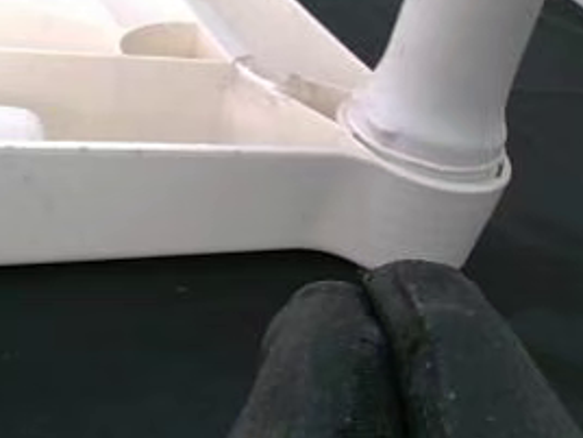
Input: Does the corner socket near x=418, y=210 appear closer to the camera than the spot at pixel x=538, y=423 in this picture?
Output: no
Input: Does the spot at pixel x=238, y=173 appear closer to the camera than the spot at pixel x=433, y=356 in this picture?
Output: no
Input: Does the spot at pixel x=481, y=110 appear closer to the camera than the spot at pixel x=370, y=415 in this picture?
Output: no
